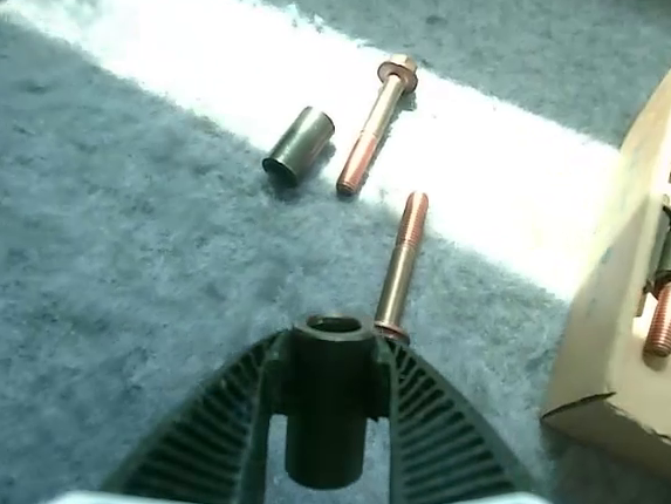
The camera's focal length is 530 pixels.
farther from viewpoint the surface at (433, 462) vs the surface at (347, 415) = the surface at (347, 415)
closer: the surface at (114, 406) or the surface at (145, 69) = the surface at (114, 406)
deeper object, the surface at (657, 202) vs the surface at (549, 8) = the surface at (549, 8)
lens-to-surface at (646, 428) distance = 145 millimeters
